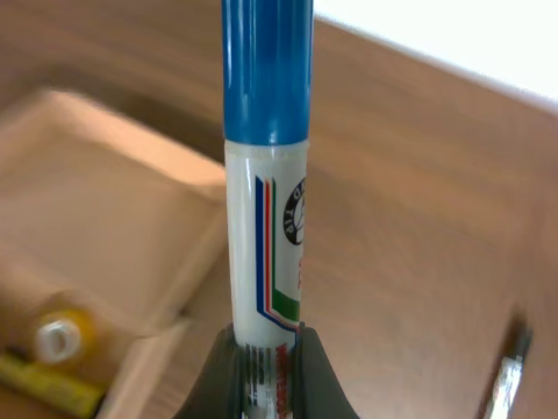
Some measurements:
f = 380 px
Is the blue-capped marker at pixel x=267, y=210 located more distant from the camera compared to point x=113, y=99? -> No
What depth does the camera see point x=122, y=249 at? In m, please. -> It's 0.297 metres away.
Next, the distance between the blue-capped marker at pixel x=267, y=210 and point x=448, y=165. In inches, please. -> Roughly 13.9 inches.
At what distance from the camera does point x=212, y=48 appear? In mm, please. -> Point x=212, y=48 sits about 400 millimetres away.
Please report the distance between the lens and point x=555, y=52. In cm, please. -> 31.9 centimetres or so.
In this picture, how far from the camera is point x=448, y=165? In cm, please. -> Around 37.5 centimetres.
